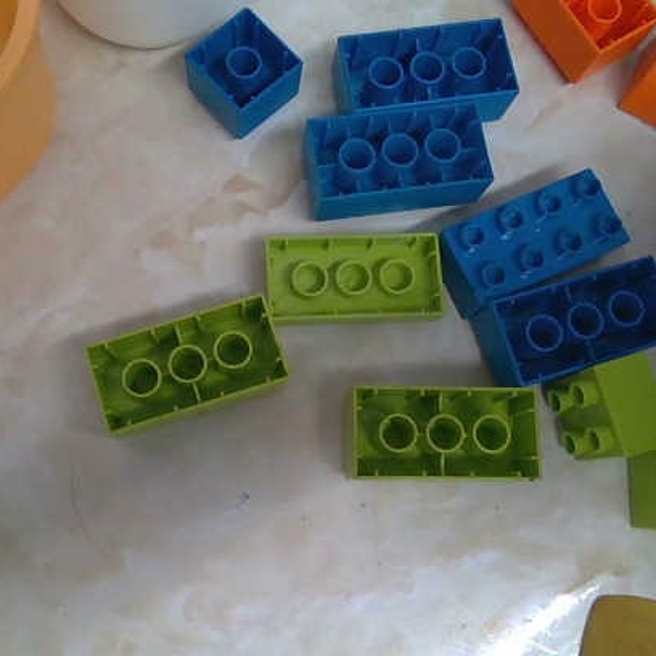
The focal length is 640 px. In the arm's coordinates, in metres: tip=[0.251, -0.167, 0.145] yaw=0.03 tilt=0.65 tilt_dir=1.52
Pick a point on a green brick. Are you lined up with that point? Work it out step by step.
Green brick: at (187, 365)
Where the gripper would land if lowered vertically: (244, 561)
Offset right in the image ≈ -0.021 m
Offset up in the image ≈ 0.067 m
Image right, in the arm's axes = (cos(yaw), sin(yaw)) = (cos(0.03), sin(0.03)) = (1.000, 0.030)
Image up, in the arm's axes = (-sin(yaw), cos(yaw)) = (-0.030, 1.000)
Move = offset right × image right + offset up × image up = -0.021 × (1.000, 0.030) + 0.067 × (-0.030, 1.000) = (-0.023, 0.066) m
New position = tip + move = (0.251, -0.167) + (-0.023, 0.066) = (0.228, -0.101) m
Length of the move = √((-0.023)² + 0.066²) = 0.070 m
Lined up (within 0.02 m)? 0.070 ≥ 0.02, so no
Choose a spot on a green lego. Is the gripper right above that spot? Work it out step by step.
Green lego: at (409, 433)
Where the gripper would land if lowered vertically: (244, 561)
Offset right in the image ≈ 0.056 m
Offset up in the image ≈ 0.044 m
Image right, in the arm's axes = (cos(yaw), sin(yaw)) = (cos(0.03), sin(0.03)) = (1.000, 0.030)
Image up, in the arm's axes = (-sin(yaw), cos(yaw)) = (-0.030, 1.000)
Move = offset right × image right + offset up × image up = 0.056 × (1.000, 0.030) + 0.044 × (-0.030, 1.000) = (0.055, 0.046) m
New position = tip + move = (0.251, -0.167) + (0.055, 0.046) = (0.306, -0.121) m
Length of the move = √(0.055² + 0.046²) = 0.072 m
Lined up (within 0.02 m)? 0.072 ≥ 0.02, so no
